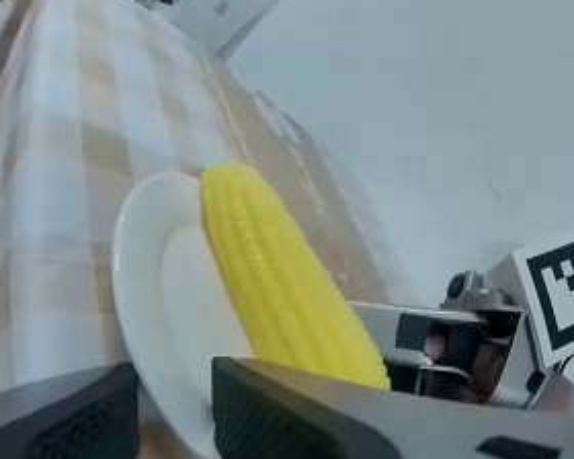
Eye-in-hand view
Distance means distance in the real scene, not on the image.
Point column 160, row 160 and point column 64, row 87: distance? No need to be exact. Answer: 7 centimetres
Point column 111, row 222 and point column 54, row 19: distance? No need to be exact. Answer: 16 centimetres
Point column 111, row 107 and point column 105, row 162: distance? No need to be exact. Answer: 5 centimetres
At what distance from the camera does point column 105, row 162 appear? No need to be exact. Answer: 13 centimetres
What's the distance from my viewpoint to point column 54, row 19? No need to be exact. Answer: 14 centimetres
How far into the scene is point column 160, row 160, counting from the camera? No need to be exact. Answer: 17 centimetres
